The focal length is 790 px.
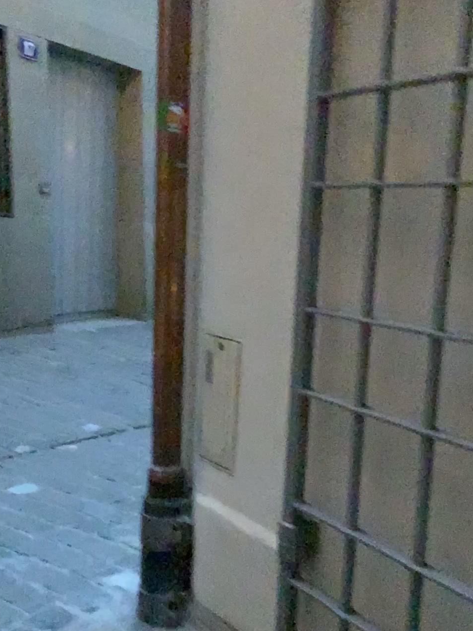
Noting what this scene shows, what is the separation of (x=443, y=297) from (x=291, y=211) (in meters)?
0.43

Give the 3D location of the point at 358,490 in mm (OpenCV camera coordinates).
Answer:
(219, 314, 1405)

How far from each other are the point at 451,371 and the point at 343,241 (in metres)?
0.31

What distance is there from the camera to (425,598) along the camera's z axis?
4.22 ft

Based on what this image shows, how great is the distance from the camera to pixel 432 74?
1.24 meters

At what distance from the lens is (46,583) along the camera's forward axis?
2.05m

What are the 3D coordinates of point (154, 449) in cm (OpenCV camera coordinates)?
(-19, 31, 183)

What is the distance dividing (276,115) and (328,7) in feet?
0.84

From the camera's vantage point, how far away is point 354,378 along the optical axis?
1.37 meters

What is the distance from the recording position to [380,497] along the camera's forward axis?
1361 millimetres

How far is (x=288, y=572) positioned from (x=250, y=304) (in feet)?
1.83

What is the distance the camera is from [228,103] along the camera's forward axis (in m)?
1.73

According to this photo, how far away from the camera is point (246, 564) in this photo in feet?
5.52

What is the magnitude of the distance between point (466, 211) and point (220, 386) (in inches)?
30.5

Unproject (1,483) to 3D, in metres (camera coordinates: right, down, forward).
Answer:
(-0.87, 0.62, 2.94)

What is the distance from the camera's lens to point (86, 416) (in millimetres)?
4083

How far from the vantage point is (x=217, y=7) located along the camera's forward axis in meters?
1.74
